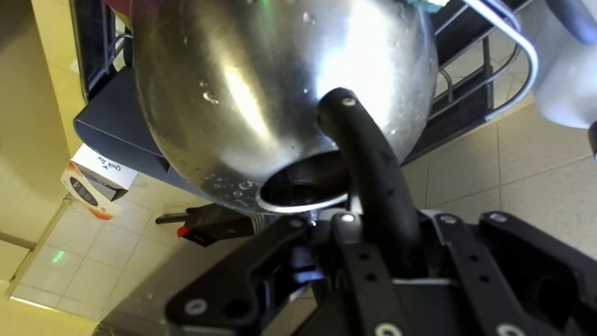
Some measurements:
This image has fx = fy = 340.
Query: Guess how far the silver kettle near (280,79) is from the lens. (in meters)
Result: It's about 0.147 meters away.
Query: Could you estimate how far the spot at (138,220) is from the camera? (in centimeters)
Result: 106.0 centimeters, roughly.
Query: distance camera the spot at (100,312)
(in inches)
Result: The camera is 37.4 inches from the spot at (100,312).
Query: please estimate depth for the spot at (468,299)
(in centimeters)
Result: Maybe 7.9 centimeters.
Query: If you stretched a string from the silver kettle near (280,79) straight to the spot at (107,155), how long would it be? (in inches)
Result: About 13.0 inches, straight-line.
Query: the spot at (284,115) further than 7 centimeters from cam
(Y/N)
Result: Y
